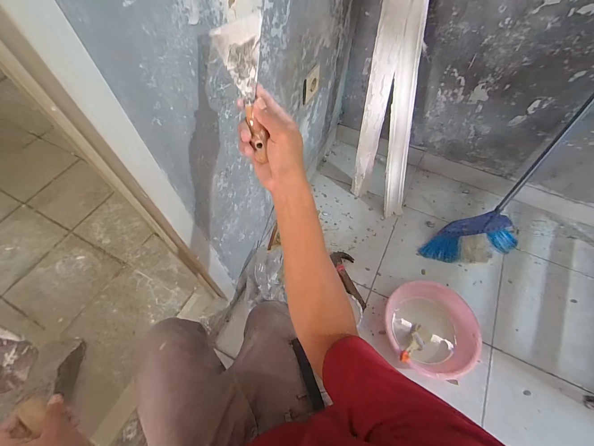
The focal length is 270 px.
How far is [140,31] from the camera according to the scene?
11.84 inches

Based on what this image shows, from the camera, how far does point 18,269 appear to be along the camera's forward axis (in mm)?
1021

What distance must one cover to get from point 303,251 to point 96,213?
1147 mm

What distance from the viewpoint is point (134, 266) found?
102.0 centimetres

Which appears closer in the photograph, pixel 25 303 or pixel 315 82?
pixel 315 82

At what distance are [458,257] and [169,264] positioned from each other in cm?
107.4

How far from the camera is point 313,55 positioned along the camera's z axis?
0.72m

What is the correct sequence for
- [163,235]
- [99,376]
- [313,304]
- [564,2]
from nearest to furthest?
[313,304] → [163,235] → [564,2] → [99,376]

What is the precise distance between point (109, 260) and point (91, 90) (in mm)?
946

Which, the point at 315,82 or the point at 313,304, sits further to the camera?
the point at 315,82

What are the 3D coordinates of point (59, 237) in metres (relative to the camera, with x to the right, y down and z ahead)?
(-0.947, 0.056, 1.090)

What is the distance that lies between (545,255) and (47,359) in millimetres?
1695

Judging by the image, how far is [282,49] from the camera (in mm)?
573

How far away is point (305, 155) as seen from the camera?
1.07m

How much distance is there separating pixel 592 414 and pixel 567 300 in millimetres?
338

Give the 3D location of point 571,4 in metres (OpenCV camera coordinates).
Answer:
(0.659, -0.523, 0.656)

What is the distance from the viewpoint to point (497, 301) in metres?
0.94

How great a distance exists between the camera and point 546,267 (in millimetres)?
997

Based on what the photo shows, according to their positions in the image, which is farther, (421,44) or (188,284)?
(188,284)

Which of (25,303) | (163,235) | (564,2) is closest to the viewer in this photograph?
(163,235)

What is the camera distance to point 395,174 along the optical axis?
1012mm

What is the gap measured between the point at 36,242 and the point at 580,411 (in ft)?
6.19

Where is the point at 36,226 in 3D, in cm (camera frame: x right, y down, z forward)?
(-106.5, 1.4, 111.6)
